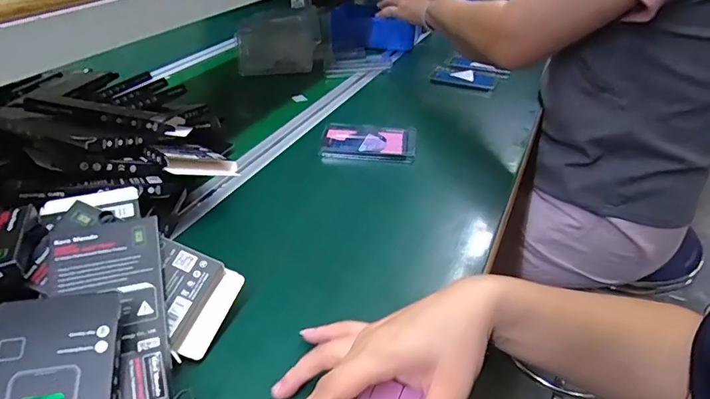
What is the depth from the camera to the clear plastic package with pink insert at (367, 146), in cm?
62.8
